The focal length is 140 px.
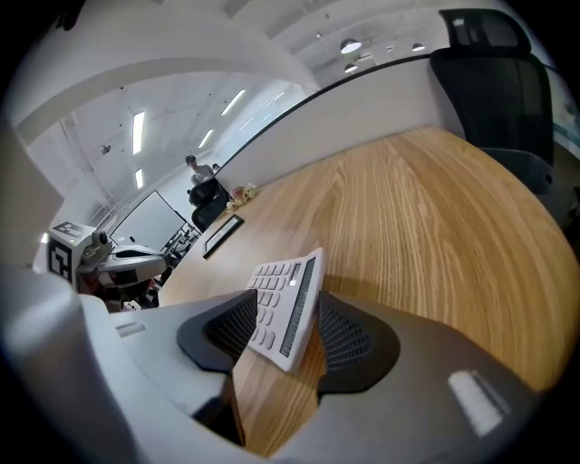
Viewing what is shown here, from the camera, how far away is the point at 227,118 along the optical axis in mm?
4234

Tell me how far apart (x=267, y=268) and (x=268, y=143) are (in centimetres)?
62.7

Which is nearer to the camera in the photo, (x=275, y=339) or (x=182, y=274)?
(x=275, y=339)

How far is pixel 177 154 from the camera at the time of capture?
4.252 meters

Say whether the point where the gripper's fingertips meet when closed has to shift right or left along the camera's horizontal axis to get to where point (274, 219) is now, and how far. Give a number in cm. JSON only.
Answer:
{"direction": "left", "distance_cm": 3.5}

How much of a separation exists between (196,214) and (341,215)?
3.355 ft

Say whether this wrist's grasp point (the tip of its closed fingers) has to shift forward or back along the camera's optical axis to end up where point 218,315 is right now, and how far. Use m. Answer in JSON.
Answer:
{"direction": "back", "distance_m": 0.050}

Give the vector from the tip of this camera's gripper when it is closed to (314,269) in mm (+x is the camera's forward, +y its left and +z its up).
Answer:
(35, -34, 9)

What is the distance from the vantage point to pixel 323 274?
13.6cm

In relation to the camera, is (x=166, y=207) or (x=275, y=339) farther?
(x=166, y=207)

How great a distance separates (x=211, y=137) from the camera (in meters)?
4.748

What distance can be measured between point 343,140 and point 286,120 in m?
0.254

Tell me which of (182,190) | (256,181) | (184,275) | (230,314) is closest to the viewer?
(230,314)

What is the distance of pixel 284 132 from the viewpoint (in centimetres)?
54.5

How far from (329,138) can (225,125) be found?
6.181 metres

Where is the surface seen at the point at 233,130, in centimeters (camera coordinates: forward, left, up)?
(475.1, 232.4, 404.4)

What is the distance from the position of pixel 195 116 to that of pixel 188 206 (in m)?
3.475

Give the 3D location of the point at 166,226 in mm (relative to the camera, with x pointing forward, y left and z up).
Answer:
(2117, 2373, 42)

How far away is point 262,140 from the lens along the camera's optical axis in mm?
605

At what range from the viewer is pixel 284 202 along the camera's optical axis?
0.424 meters

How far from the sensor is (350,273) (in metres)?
0.157

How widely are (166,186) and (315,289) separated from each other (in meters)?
6.827

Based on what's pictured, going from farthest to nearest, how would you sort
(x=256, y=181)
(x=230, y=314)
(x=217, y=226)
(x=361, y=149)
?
(x=256, y=181) → (x=217, y=226) → (x=361, y=149) → (x=230, y=314)

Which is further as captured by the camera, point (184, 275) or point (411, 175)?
point (184, 275)

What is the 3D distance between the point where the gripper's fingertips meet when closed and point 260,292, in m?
0.090

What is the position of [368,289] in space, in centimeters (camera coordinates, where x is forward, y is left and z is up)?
(13.1, -8.6, -6.7)

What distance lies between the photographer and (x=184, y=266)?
21.74 inches
